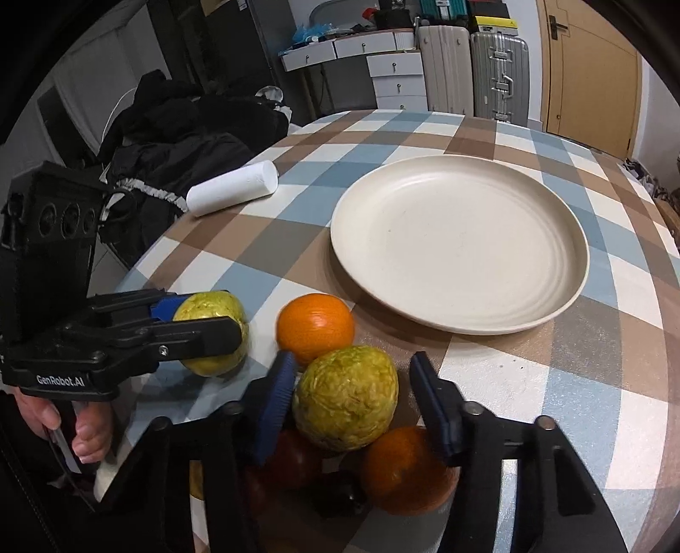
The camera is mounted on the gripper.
**What's the z-distance of the large cream plate at x=461, y=243 from the camera? No need to be exact.**
0.19 meters

**Let me know the depth of the orange at x=315, y=328. No need to be exact.**
0.13 meters

**From where this photo was taken, how far away is the white paper roll at x=233, y=187? No need to be exact.**
0.29 meters

**I wonder if the spot at x=495, y=285 is further away from the camera than the rough yellow-green fruit at x=347, y=398. (Y/N)**
Y

**Looking at this photo, is the spot at x=521, y=241 farther from the camera than the spot at x=326, y=424? (Y/N)**
Y

**From this vantage point, how far off is the spot at x=298, y=147? No need to be exact.**
0.41 meters

**Is it the case that the spot at x=268, y=120 lies farther from the camera than the spot at x=411, y=343? (Y/N)**
Y

